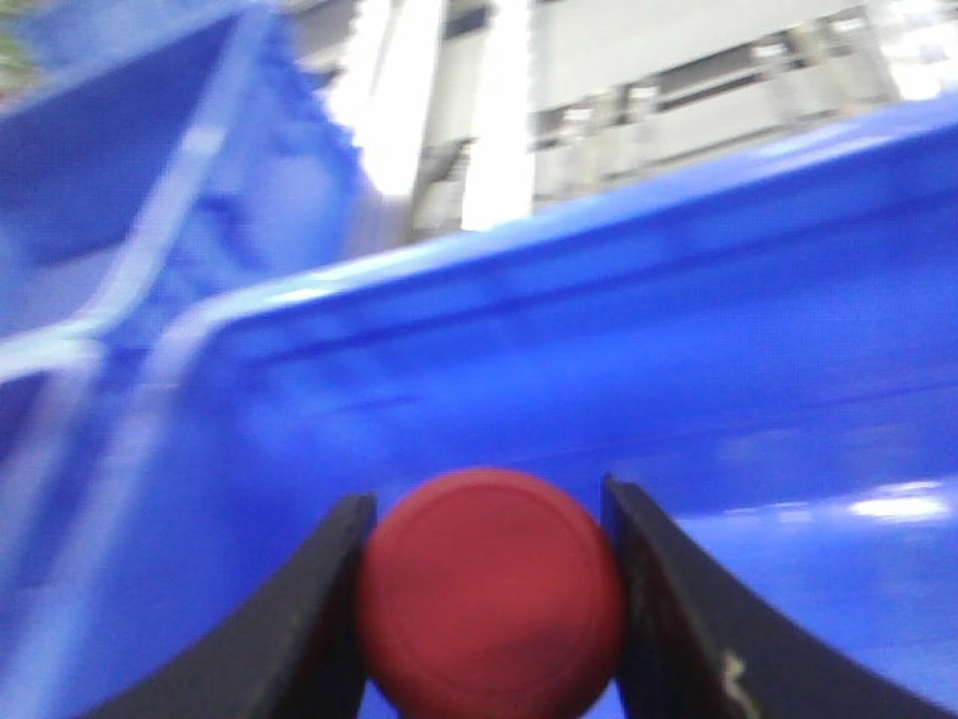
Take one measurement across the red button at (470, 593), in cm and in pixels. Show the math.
Real size: about 3.4 cm
Opposite edges: (358, 593), (623, 593)
Size in pixels = 623 - 358 = 265 px
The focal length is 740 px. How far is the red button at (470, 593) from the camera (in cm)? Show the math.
Depth = focal length * real size / size in pixels = 740 * 3.4 / 265 = 9.5 cm
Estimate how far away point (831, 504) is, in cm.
32.9
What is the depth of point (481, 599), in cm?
9.6
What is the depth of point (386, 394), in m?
0.358
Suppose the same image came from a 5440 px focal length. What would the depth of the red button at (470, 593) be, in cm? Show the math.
Depth = focal length * real size / size in pixels = 5440 * 3.4 / 265 = 69.8 cm
